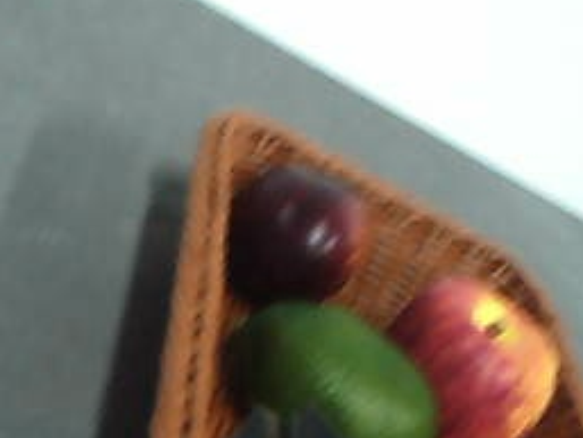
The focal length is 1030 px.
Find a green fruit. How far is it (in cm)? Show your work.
Position in the image: (298, 355)
Opposite edges: (240, 324), (434, 433)
Size in pixels = sqrt((434 - 240)^2 + (433 - 324)^2) = 223 px
True size: about 8.1 cm
Distance = focal length * true size / size in pixels = 1030 * 8.1 / 223 = 37.4 cm
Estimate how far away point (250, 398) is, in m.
0.374
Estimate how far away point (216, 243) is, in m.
0.376
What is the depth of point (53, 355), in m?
0.374
